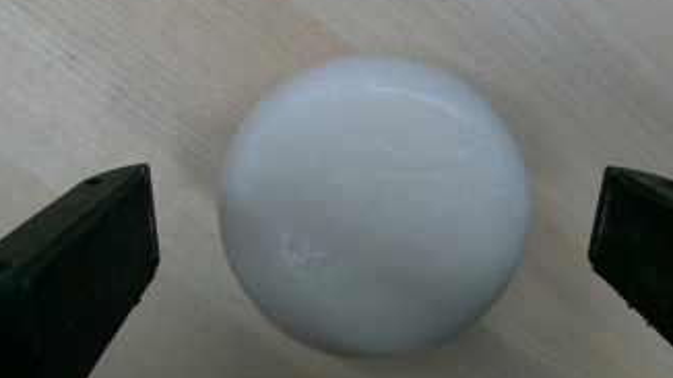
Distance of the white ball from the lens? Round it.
4 inches.

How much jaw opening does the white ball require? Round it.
3 inches.

